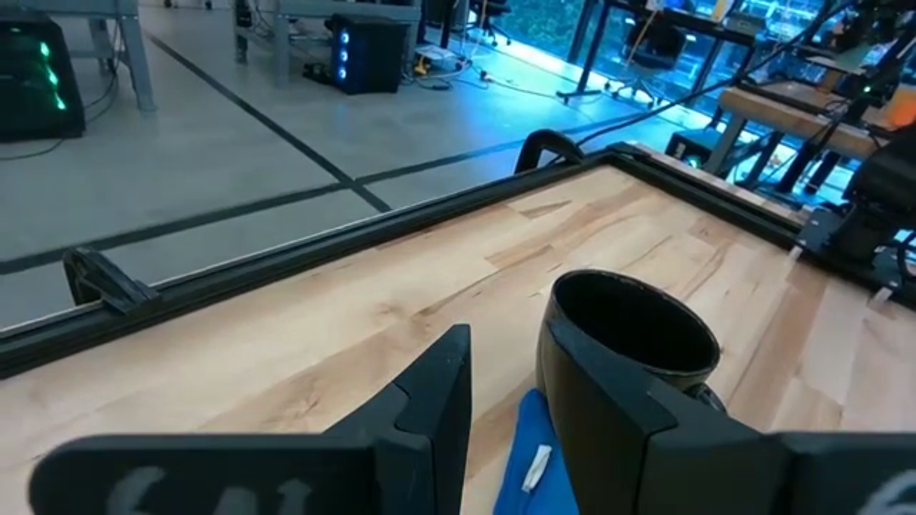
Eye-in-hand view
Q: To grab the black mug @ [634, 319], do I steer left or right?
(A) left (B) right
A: B
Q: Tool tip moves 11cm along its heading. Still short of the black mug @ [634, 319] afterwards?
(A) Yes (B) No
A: A
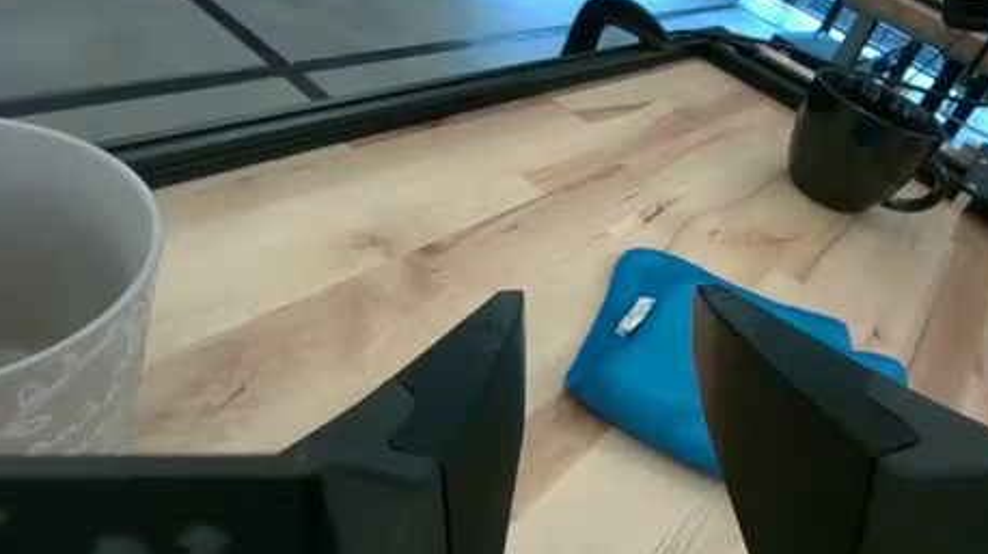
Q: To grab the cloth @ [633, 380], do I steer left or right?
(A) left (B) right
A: B
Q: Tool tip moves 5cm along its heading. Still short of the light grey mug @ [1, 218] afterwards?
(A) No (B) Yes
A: B
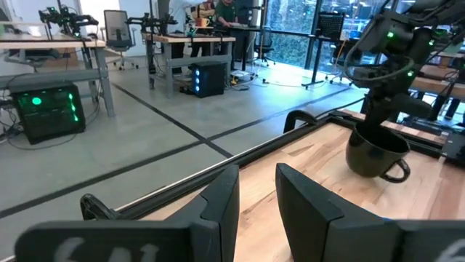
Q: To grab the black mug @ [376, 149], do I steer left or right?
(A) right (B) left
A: A
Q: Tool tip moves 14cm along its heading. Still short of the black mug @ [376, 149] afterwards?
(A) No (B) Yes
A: B
